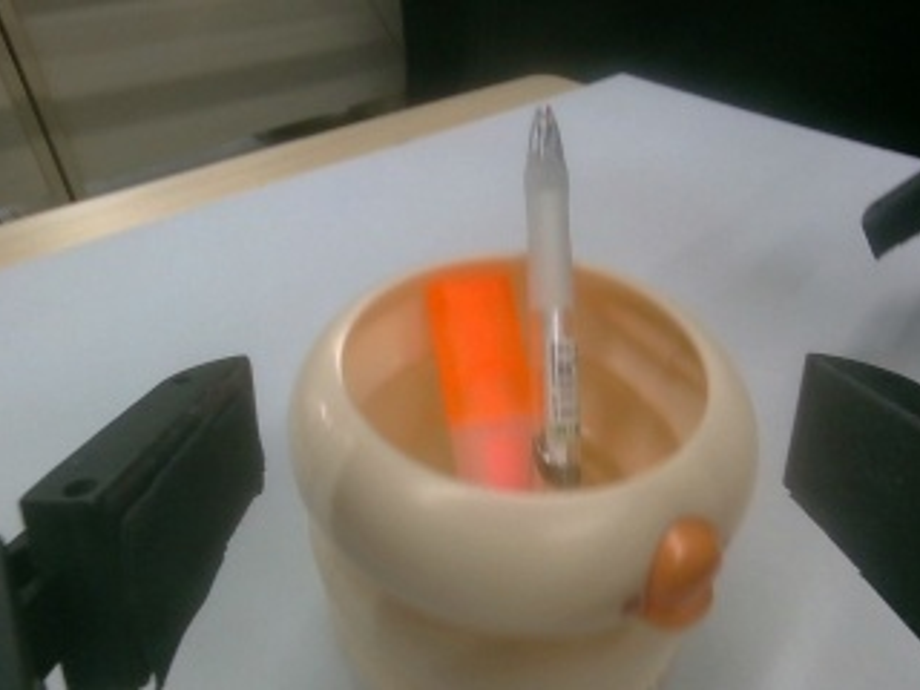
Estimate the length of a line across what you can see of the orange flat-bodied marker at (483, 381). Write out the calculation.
Physical span ≈ 2.3 cm
Endpoints: (440, 390), (530, 373)
Span in pixels = √((530 - 440)² + (390 - 373)²) = 92 px
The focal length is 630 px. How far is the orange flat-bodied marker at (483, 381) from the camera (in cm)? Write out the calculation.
Distance from the camera = focal length · physical span / span in pixels = 630 · 2.3 / 92 = 15.8 cm
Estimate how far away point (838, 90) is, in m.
0.73
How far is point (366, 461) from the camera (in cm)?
11.3
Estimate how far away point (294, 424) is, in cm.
12.8
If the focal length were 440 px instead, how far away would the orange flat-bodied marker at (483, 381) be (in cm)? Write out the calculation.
Distance from the camera = focal length · physical span / span in pixels = 440 · 2.3 / 92 = 11.0 cm
